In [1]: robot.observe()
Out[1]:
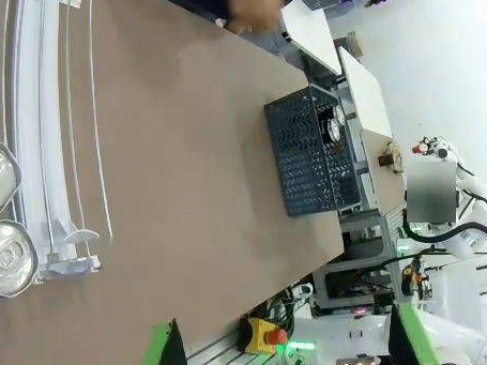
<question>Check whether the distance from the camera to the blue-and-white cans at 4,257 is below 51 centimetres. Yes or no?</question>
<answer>yes</answer>
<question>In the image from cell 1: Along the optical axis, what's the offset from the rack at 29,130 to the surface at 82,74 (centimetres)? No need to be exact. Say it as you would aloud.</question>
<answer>nine centimetres</answer>
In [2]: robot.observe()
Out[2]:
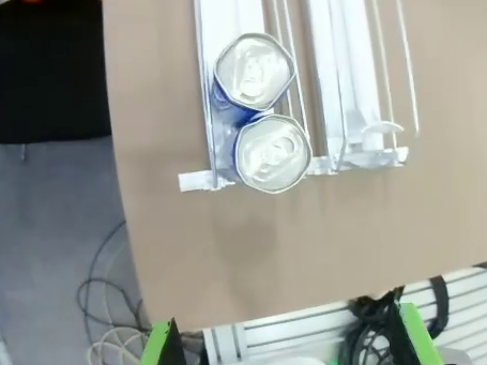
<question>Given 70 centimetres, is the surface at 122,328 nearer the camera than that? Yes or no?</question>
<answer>no</answer>
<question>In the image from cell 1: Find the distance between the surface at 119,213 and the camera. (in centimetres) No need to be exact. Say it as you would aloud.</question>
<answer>forty-nine centimetres</answer>
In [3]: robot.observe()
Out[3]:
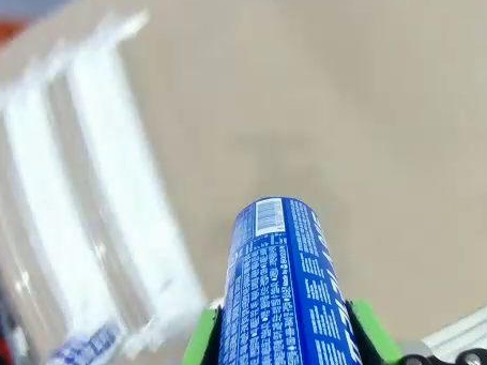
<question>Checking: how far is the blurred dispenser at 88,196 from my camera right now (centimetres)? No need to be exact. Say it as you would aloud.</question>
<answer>forty-six centimetres</answer>
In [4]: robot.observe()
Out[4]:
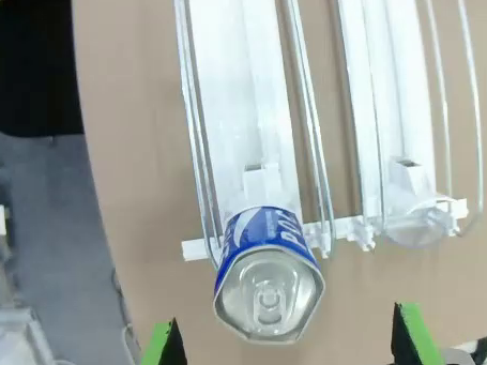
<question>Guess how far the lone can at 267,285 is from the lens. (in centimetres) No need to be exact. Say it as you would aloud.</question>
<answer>seventeen centimetres</answer>
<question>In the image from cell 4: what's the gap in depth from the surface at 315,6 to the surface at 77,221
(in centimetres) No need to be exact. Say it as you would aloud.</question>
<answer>ninety-nine centimetres</answer>
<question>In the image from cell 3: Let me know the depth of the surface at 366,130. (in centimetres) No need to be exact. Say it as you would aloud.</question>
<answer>forty-four centimetres</answer>
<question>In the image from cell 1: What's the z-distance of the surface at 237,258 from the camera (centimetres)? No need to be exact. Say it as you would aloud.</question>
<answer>sixty-nine centimetres</answer>
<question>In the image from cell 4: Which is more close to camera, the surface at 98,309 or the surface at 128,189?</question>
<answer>the surface at 128,189</answer>
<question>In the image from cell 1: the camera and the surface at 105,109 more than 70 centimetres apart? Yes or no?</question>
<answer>no</answer>
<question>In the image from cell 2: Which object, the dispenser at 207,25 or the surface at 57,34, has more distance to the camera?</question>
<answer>the surface at 57,34</answer>
